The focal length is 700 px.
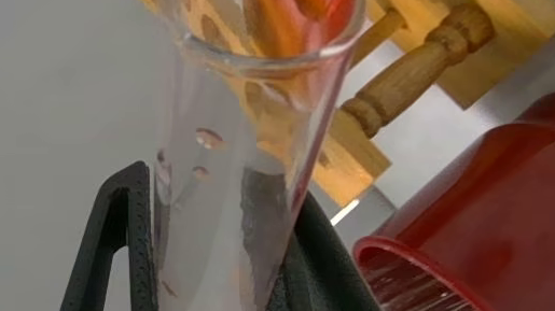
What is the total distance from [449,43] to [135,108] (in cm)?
23.9

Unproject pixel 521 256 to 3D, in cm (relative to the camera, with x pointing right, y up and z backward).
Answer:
(7.0, -3.0, -21.9)

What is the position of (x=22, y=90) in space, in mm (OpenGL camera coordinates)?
(-164, 42, -430)

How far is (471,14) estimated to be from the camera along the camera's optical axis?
0.252 m

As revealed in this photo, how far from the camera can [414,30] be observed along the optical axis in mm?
283

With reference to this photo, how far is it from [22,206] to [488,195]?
0.285m

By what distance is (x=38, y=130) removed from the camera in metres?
0.425

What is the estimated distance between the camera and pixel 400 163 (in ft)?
1.310

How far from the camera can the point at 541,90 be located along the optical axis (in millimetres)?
277

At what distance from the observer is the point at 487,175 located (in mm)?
241

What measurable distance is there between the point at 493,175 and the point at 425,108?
0.109 metres

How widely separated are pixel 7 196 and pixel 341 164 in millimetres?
265

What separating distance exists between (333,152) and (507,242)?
57 mm

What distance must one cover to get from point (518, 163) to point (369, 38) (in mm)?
79

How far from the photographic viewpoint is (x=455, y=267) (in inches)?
8.52

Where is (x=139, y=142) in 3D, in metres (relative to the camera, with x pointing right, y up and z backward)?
(-0.087, 0.008, -0.433)

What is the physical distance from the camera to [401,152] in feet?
1.278

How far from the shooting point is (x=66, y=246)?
409 millimetres
